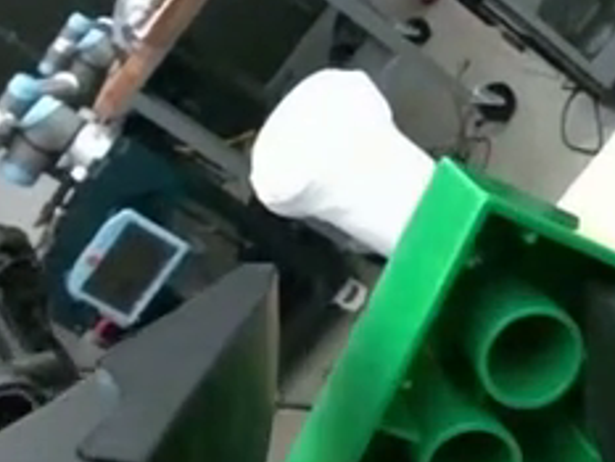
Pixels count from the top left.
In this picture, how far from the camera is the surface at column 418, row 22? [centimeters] 354.4
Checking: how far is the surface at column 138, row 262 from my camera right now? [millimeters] 2426
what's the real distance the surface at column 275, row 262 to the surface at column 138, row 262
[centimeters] 44.0
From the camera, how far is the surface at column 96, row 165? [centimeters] 238.8
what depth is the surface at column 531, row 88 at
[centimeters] 246.1
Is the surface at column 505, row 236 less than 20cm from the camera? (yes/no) Yes
